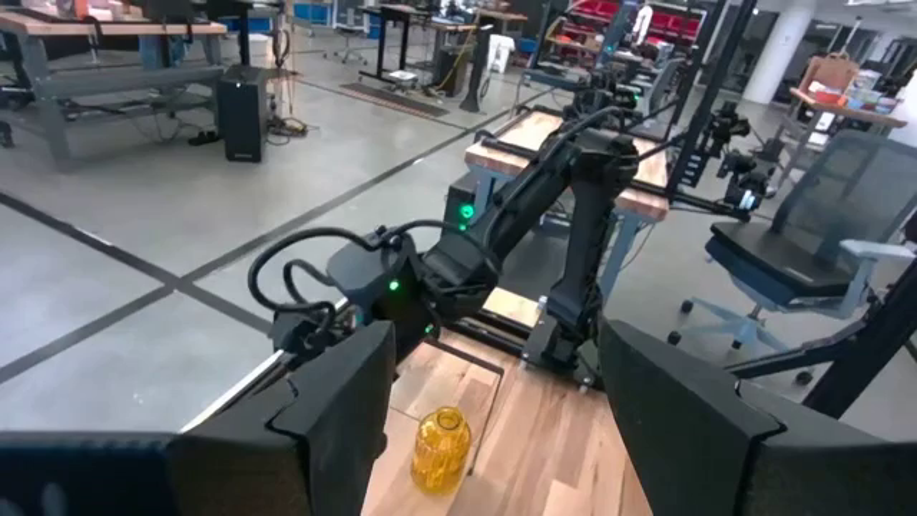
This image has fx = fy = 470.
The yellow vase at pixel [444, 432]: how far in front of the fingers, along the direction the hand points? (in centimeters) 31.1 centimeters
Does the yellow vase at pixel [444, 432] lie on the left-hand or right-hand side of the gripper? left
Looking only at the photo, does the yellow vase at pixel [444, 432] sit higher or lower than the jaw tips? lower
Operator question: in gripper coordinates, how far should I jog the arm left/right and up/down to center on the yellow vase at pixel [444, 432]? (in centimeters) left 2.9 centimeters, down 28.8 centimeters
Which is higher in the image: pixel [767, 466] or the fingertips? the fingertips
